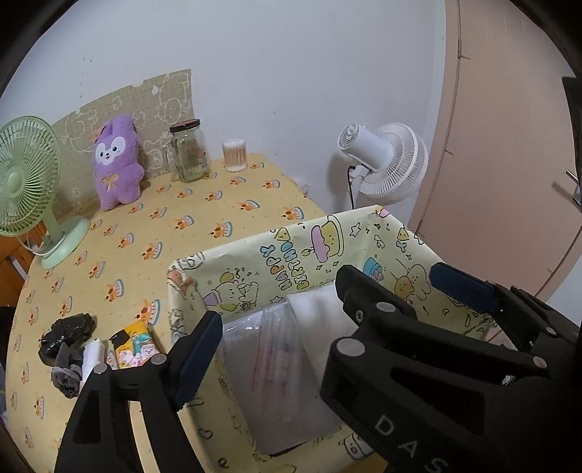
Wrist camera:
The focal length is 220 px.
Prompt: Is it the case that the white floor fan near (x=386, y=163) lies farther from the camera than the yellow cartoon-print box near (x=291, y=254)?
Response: yes

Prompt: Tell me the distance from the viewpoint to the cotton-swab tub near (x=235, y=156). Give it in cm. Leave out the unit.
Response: 47.3

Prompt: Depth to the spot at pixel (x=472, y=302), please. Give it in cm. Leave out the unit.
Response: 10.3

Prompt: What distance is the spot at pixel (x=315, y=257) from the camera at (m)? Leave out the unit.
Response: 0.197

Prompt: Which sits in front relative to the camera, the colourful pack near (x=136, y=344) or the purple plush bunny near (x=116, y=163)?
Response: colourful pack

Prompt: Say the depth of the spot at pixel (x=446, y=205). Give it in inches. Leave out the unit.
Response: 35.9

